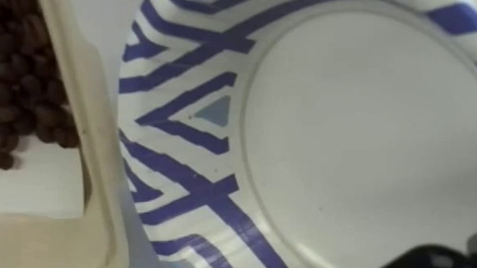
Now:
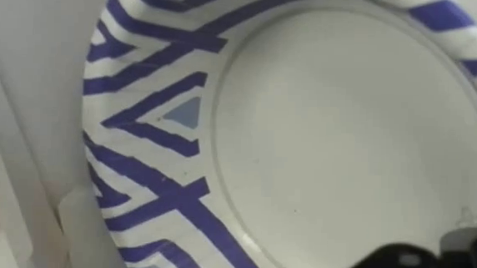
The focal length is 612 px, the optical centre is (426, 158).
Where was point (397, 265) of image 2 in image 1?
on the gripper
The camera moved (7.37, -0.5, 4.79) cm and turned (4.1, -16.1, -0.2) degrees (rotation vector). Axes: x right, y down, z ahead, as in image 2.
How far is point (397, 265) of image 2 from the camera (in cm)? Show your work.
In image 1: it moves with the camera, so can't triangulate
Depth ≈ 11.7 cm
